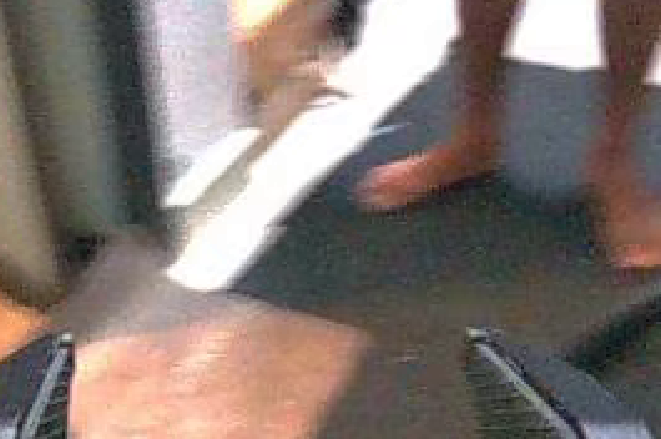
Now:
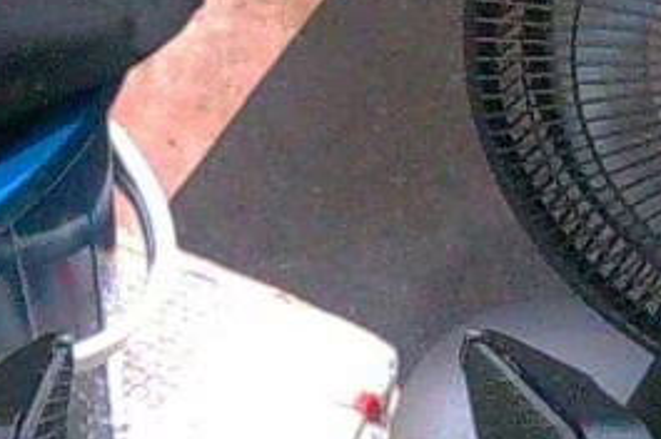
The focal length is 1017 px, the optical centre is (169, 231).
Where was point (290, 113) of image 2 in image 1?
out of view
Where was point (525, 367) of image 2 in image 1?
on the gripper
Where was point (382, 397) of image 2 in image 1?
out of view
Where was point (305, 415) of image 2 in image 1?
out of view
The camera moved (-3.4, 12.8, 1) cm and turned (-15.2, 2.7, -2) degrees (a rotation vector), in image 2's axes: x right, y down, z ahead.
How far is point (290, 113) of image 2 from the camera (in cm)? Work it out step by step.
In image 1: out of view, so can't triangulate
Depth ≈ 96.0 cm
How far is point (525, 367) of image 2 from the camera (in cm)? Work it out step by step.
In image 1: it moves with the camera, so can't triangulate
Depth ≈ 9.8 cm
